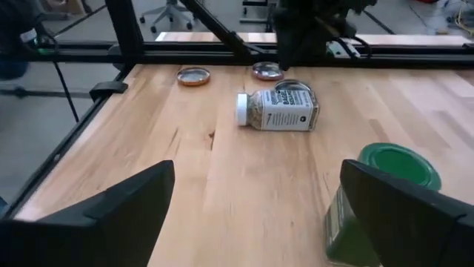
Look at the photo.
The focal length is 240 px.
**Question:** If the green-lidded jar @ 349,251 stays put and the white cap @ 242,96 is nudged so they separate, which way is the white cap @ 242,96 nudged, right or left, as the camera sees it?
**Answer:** left

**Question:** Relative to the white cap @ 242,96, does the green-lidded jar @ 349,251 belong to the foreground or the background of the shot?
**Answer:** the foreground

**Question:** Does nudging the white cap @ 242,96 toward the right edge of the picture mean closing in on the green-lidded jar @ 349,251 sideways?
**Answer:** yes

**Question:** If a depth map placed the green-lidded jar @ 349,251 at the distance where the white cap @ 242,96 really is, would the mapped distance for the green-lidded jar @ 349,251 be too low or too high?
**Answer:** too high

